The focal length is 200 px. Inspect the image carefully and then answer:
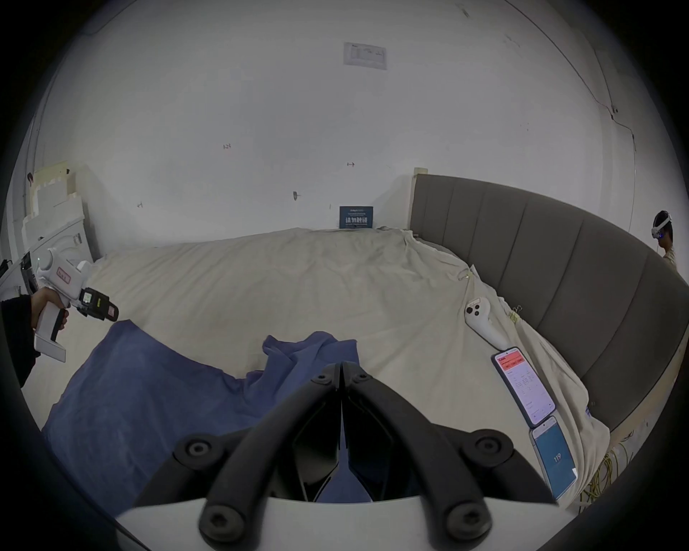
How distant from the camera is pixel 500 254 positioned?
1.399 feet

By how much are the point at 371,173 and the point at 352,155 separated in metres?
0.13

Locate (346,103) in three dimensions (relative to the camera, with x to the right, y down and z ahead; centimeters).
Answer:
(0.9, -82.9, 74.7)

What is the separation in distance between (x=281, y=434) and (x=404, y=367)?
0.961 ft

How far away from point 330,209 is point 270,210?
0.30 metres

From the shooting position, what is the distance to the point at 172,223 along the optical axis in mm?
839

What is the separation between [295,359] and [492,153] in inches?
60.31

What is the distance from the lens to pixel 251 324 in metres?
0.38

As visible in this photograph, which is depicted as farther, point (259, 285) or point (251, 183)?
point (251, 183)

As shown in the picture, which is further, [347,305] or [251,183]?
[251,183]

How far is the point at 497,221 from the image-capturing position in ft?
1.41

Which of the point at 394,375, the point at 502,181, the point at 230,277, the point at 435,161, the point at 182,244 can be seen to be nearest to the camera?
the point at 394,375

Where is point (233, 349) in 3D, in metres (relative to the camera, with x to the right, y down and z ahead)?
(-0.203, 0.133, 0.319)

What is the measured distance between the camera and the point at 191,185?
0.78 m

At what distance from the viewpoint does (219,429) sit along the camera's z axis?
18.7 centimetres

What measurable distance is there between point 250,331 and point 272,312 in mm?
70

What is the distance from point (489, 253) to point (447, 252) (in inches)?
6.54

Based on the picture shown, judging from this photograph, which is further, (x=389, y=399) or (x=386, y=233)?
(x=386, y=233)

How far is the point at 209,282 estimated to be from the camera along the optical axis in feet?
1.67

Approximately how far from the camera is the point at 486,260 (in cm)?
48.2

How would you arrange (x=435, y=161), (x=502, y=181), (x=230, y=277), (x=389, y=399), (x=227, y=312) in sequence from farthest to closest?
(x=502, y=181)
(x=435, y=161)
(x=230, y=277)
(x=227, y=312)
(x=389, y=399)

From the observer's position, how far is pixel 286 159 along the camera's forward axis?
84.1 cm

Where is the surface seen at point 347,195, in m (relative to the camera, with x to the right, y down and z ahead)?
(0.015, -0.406, 0.973)
